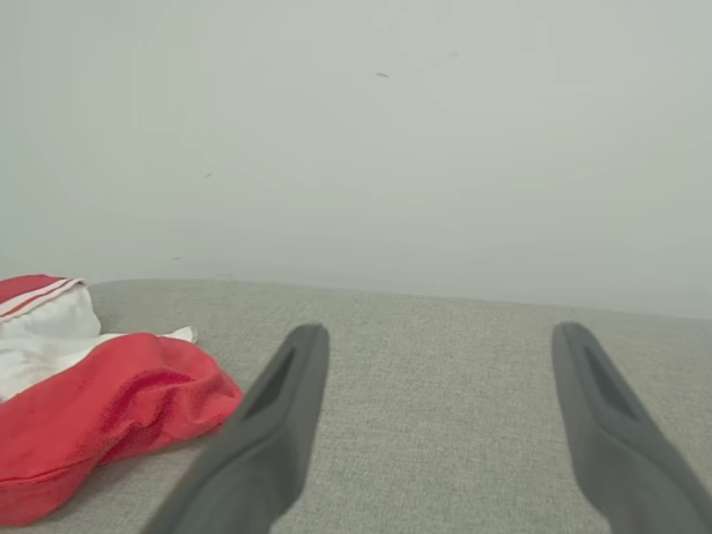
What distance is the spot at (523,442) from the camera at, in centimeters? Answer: 29.4 cm
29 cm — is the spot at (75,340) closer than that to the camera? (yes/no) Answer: No
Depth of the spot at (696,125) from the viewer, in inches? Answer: 20.8 in
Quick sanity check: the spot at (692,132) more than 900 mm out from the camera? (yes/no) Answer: No
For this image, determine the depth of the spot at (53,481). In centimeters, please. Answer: 27.2 cm
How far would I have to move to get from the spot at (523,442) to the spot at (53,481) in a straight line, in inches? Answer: 8.9 in
